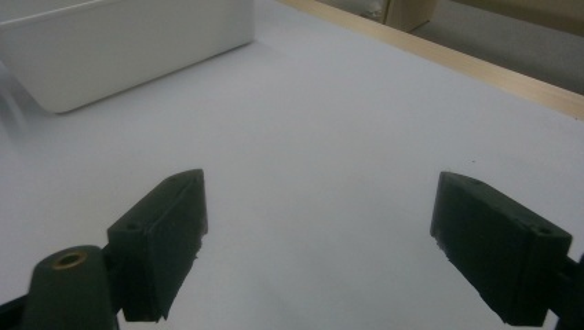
What depth would a depth sensor at the camera report for pixel (197,205)?
About 9.0 cm.
does pixel (491,222) sit closer to the lens than the bin located at (126,47) does
(yes/no)
yes
Say the depth of pixel (576,171).
Estimated at 23.6 cm.
Range to pixel (548,271)?
Looks like 6.5 cm.
Depth estimate for pixel (120,156), please.
Roughly 26.7 cm from the viewpoint.
Estimate the camera's range to pixel (99,17).
Maybe 27.6 cm.
